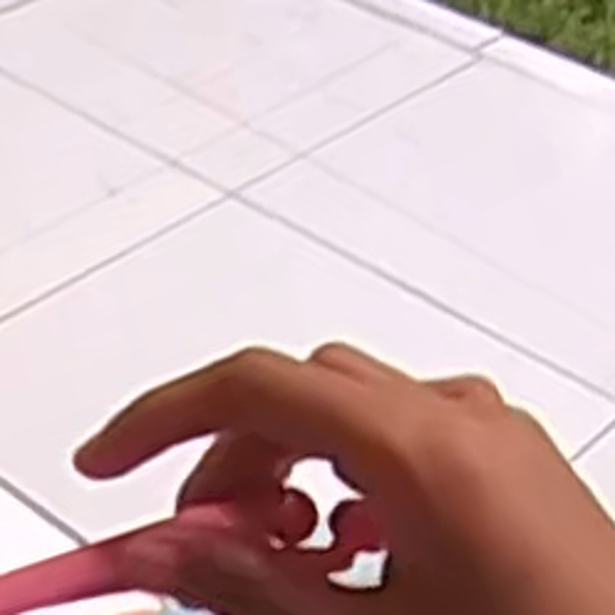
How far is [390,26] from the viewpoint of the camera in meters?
1.574

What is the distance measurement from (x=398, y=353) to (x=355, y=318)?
0.054 meters

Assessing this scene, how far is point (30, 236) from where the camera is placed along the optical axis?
1212 mm

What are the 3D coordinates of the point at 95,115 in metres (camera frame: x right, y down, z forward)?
(-0.186, -0.168, 1.340)

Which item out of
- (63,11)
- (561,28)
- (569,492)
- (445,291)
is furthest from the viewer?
(561,28)

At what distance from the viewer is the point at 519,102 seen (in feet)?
4.858

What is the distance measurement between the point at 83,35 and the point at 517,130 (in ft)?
1.350

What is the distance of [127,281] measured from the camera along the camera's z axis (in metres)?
1.183

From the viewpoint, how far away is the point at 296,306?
3.877ft

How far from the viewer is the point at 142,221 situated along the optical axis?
4.064 feet

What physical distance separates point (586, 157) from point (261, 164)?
317 millimetres

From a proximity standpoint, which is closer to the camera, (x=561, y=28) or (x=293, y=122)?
(x=293, y=122)

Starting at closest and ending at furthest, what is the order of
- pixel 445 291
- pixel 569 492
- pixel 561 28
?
pixel 569 492
pixel 445 291
pixel 561 28

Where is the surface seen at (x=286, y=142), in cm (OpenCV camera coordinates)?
(-1.9, -13.9, 131.0)

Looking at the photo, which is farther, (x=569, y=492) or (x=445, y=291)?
(x=445, y=291)

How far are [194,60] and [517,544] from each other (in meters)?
1.174

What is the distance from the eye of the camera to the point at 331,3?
62.23 inches

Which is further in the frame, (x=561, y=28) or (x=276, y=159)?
(x=561, y=28)

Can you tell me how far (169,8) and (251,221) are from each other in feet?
1.135

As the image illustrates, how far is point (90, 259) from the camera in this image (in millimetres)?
1199

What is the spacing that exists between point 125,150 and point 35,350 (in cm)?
25.1

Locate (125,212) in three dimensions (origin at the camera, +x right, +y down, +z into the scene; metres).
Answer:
(-0.148, -0.078, 1.245)

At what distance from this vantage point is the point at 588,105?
4.843 ft
